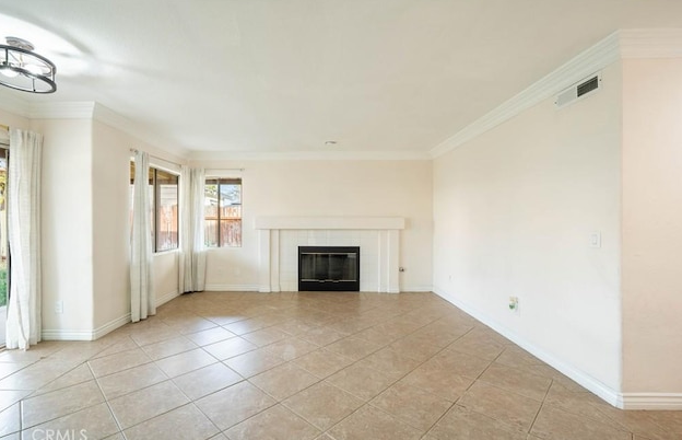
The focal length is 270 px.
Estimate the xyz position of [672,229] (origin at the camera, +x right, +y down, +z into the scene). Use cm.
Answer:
(223, 6, 180)

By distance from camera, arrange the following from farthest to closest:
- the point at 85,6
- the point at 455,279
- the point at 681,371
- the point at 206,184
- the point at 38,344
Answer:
1. the point at 206,184
2. the point at 455,279
3. the point at 38,344
4. the point at 681,371
5. the point at 85,6

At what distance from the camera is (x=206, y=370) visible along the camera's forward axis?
7.69 ft

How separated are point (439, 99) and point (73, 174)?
3877 mm

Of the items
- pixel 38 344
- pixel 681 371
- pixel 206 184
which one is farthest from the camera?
pixel 206 184

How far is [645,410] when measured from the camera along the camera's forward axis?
1798 mm

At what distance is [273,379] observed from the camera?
2207 millimetres

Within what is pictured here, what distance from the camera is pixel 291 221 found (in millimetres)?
4848

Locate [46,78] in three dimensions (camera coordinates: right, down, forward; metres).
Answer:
(-1.98, -0.95, 1.84)

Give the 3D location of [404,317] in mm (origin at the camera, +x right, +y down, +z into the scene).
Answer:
(851, 1296, 3592)

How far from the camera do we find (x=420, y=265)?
194 inches

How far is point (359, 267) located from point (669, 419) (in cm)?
369

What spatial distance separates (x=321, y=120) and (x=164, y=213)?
3019mm

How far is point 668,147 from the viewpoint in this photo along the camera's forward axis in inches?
71.1

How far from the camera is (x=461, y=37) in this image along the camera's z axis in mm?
1760

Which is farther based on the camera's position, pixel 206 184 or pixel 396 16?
pixel 206 184

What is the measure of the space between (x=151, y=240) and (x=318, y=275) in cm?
262

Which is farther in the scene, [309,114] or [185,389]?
[309,114]

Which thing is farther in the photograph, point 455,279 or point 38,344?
point 455,279

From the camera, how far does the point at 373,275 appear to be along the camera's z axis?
4.93 meters

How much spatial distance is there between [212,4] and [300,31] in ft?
1.62

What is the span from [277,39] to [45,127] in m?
2.89

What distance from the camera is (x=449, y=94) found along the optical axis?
2.61 meters
